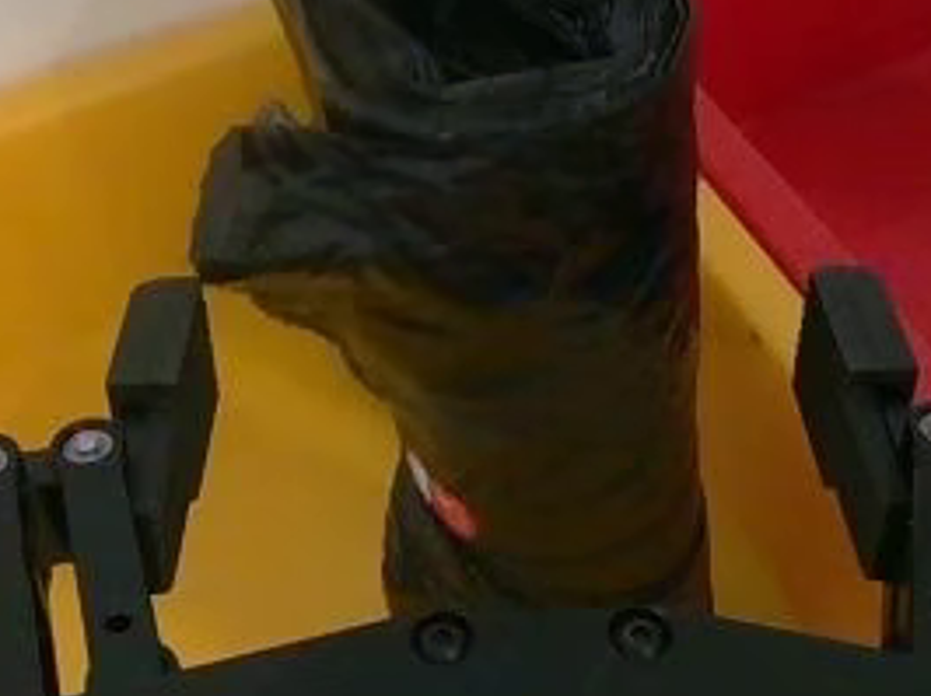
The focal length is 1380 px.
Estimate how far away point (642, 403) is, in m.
0.164
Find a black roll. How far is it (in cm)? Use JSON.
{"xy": [477, 222], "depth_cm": 13.5}
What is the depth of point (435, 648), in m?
0.120
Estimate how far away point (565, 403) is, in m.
0.157
